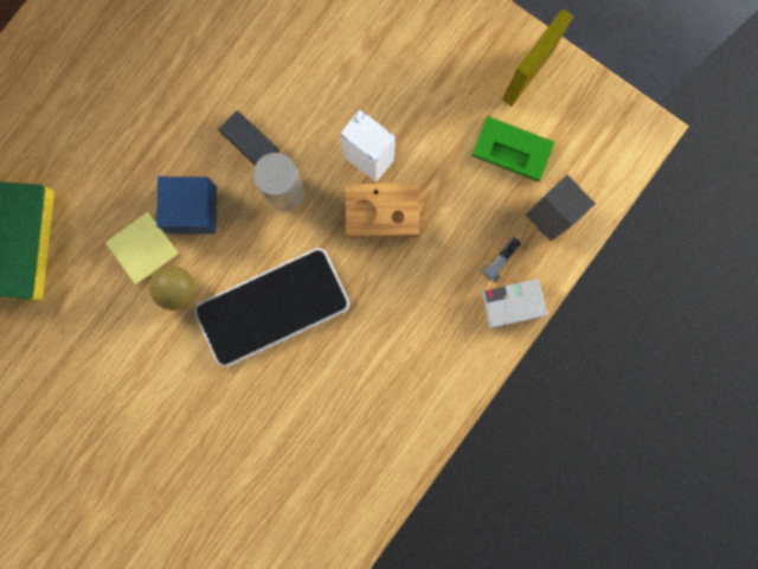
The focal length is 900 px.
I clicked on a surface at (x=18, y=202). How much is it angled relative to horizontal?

0°

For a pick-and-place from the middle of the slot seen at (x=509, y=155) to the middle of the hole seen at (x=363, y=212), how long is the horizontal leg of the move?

16 centimetres

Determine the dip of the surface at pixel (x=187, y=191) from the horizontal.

0°

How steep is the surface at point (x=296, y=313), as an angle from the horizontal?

0°

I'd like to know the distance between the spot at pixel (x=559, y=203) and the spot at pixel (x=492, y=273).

11 centimetres

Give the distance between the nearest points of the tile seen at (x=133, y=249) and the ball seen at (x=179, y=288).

1 centimetre

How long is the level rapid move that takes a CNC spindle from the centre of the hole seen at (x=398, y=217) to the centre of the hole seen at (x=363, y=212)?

3 centimetres

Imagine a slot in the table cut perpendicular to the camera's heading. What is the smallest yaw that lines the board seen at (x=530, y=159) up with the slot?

22°

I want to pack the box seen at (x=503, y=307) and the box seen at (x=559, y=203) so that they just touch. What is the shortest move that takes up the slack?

4 centimetres

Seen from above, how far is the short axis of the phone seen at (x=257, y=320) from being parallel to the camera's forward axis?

25°

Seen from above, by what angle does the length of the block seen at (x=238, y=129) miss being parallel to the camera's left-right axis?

43°

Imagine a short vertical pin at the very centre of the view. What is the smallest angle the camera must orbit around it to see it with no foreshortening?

85°

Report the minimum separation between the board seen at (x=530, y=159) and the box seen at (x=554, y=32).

2 centimetres

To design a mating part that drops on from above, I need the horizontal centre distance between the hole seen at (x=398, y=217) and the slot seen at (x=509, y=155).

13 centimetres

